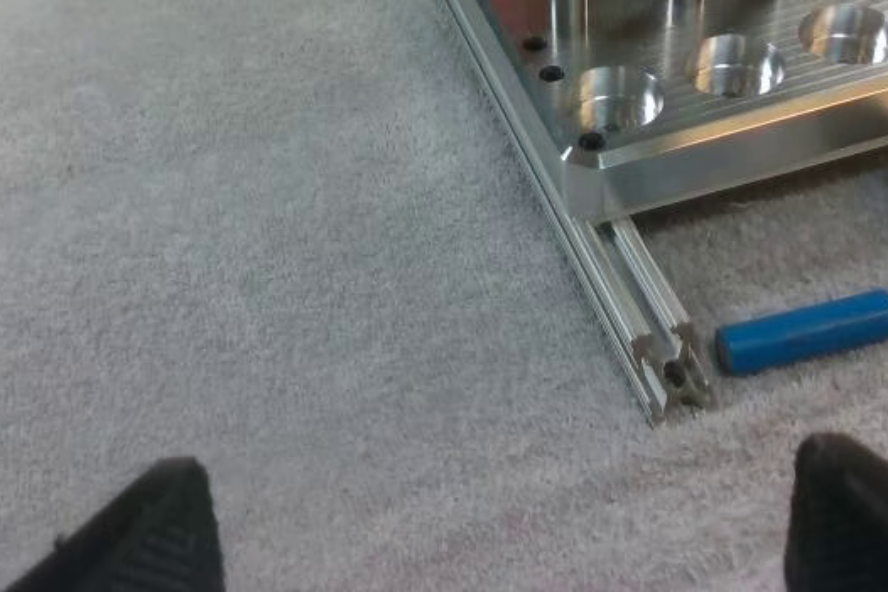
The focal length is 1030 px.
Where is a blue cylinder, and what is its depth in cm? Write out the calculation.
Pixel: (834, 326)
Edges: (802, 309), (814, 356)
Apparent size = √((814 - 802)² + (356 - 309)²) = 49 px
Actual size ≈ 1.8 cm
Distance from the camera = focal length × actual size / apparent size = 1030 × 1.8 / 49 = 37.8 cm
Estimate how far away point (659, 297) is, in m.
0.384
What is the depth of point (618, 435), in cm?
37.0
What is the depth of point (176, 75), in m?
0.552
